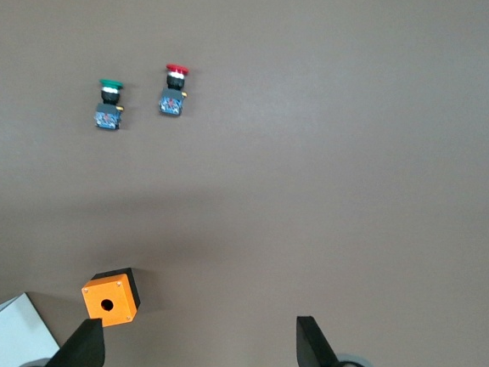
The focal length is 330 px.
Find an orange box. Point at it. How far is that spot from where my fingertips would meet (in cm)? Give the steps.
Where the fingertips would meet: pixel (200, 323), depth ~ 16.4 cm
Orange box: pixel (111, 296), depth ~ 56.5 cm
Forward = object depth - fingertip depth = 56.5 - 16.4 = 40.1 cm
Right of the fingertips ~ -17.9 cm
Down from the fingertips ~ 10.0 cm
Straight-line distance = sqrt(forward**2 + right**2 + down**2) = sqrt(40.1**2 + (-17.9)**2 + 10.0**2) = 45.0 cm
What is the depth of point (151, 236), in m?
0.611
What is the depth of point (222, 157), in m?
0.586
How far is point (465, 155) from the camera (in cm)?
58.6
